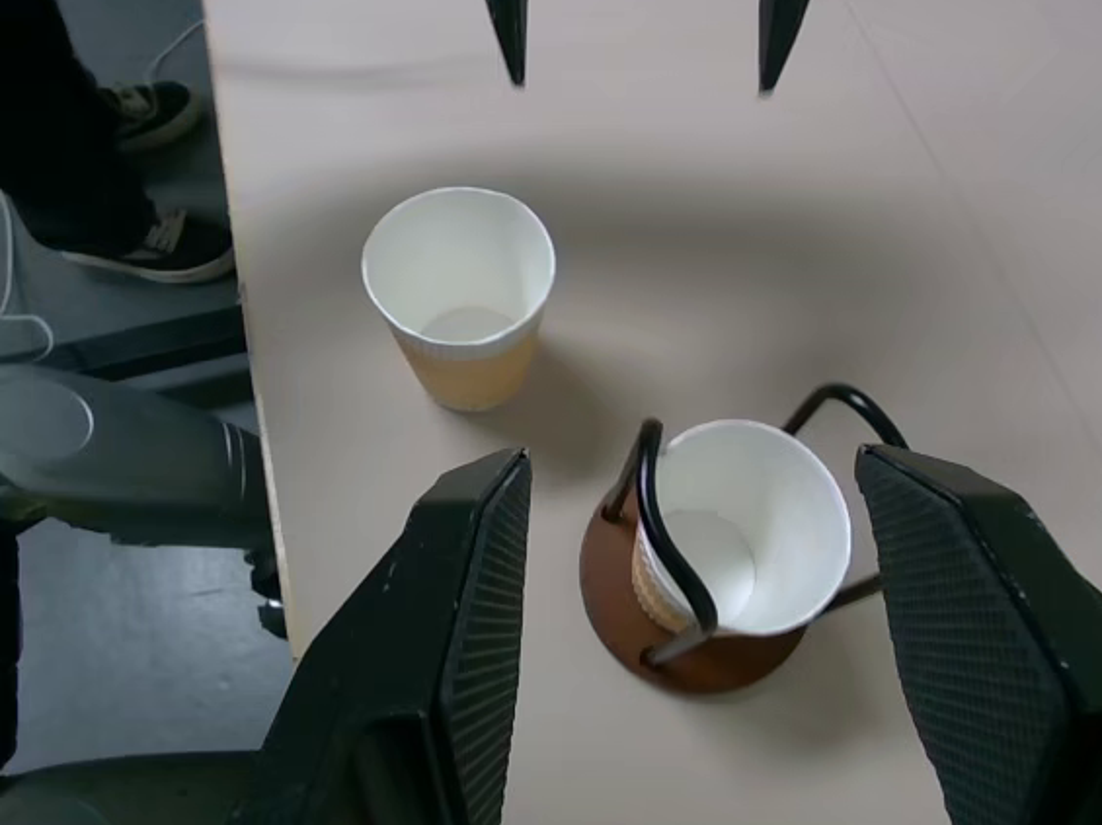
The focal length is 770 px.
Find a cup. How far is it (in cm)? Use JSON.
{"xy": [457, 266], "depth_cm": 34.4}
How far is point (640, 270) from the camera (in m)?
0.40
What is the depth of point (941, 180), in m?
0.44
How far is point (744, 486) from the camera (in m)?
0.30
